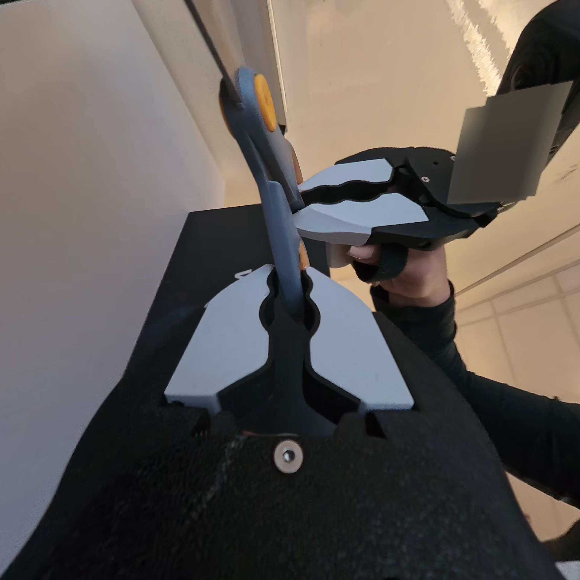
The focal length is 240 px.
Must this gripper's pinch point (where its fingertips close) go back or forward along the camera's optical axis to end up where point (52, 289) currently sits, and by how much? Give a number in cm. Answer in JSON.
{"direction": "forward", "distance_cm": 8.6}

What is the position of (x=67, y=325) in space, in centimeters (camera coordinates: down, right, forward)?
(3.5, -22.0, 24.0)

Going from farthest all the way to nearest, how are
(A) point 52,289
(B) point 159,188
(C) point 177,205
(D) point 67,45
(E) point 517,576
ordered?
1. (C) point 177,205
2. (B) point 159,188
3. (D) point 67,45
4. (A) point 52,289
5. (E) point 517,576

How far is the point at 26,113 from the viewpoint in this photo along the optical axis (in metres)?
0.217

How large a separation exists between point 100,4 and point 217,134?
0.283 metres

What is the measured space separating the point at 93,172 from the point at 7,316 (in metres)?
0.177

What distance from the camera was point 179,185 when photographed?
1.523ft

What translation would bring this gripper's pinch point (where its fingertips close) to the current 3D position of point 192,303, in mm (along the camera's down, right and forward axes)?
(31, -142, 213)

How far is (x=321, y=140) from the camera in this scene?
60.6cm

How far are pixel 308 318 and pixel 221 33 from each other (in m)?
0.099

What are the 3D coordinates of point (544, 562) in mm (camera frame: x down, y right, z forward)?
(46, 43, 41)

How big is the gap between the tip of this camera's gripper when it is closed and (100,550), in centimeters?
12.0

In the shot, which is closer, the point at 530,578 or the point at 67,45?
the point at 530,578

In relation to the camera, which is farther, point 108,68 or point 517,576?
point 108,68

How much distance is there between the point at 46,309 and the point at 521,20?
786mm

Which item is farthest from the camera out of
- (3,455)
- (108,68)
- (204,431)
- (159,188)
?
(159,188)

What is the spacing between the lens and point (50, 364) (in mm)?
223

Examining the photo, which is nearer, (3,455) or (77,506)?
(77,506)

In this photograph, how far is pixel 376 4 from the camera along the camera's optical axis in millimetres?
381

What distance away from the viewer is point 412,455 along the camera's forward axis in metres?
0.050

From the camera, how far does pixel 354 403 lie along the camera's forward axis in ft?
0.207

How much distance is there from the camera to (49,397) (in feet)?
0.725

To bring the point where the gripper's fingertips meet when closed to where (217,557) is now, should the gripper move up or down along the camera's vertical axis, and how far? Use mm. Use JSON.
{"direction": "down", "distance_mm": 52}

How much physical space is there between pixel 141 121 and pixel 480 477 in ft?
1.660

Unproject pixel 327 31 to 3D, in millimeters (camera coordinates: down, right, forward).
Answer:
(-435, 63, 410)

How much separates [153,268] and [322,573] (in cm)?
40.9

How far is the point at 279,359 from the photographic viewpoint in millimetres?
294
